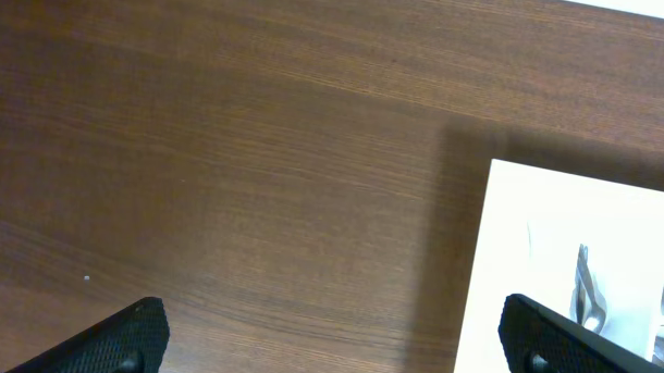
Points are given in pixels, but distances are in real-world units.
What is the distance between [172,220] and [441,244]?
0.29m

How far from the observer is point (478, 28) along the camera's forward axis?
391 millimetres

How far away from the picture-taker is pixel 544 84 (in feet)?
1.27

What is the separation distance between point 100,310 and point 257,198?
206 millimetres

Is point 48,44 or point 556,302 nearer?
point 556,302

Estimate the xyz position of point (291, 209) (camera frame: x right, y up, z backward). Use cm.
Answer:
(-4.4, -2.5, -38.1)

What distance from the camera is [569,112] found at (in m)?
0.38

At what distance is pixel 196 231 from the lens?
381 mm

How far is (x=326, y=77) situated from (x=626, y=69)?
33.5 cm

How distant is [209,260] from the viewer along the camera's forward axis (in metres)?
0.38

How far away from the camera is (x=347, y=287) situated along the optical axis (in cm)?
37.5

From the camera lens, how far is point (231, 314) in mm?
375

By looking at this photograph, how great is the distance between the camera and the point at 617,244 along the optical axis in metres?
0.37

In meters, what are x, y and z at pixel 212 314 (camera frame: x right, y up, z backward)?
(-0.127, -0.137, -0.376)

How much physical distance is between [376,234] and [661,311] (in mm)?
311

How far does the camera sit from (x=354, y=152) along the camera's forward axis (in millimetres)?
384

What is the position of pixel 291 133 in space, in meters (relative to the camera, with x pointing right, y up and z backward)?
(-0.044, 0.058, -0.386)

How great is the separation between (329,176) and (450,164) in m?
0.13

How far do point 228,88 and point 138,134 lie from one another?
0.11 m

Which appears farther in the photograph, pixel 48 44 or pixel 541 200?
pixel 48 44
